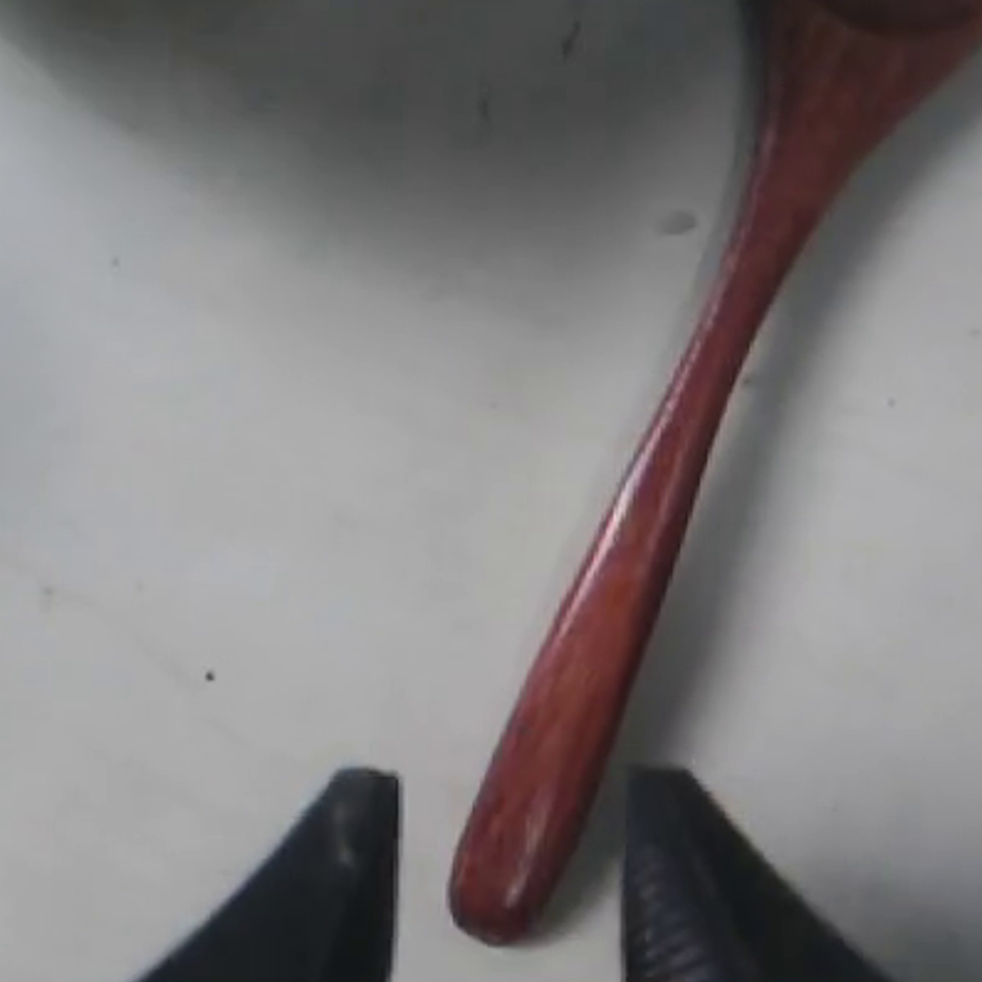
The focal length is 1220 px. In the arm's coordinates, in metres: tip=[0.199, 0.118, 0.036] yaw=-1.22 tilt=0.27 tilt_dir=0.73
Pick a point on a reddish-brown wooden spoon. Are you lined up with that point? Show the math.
Reddish-brown wooden spoon: at (854, 55)
Where the gripper would land: (545, 736)
Gap right in the image ~ 0.037 m
Gap up in the image ~ 0.089 m
Image right, in the arm's axes = (cos(yaw), sin(yaw)) = (cos(-1.22), sin(-1.22)) = (0.344, -0.939)
Image up, in the arm's axes = (-sin(yaw), cos(yaw)) = (0.939, 0.344)
Move = gap right * image right + gap up * image up = 0.037 * (0.344, -0.939) + 0.089 * (0.939, 0.344) = (0.096, -0.004) m
Goal = tip + move = (0.199, 0.118) + (0.096, -0.004) = (0.295, 0.114) m
Distance to move = sqrt(0.096**2 + (-0.004)**2) = 0.096 m
Lined up (within 0.02 m)? 0.096 >= 0.02, so no
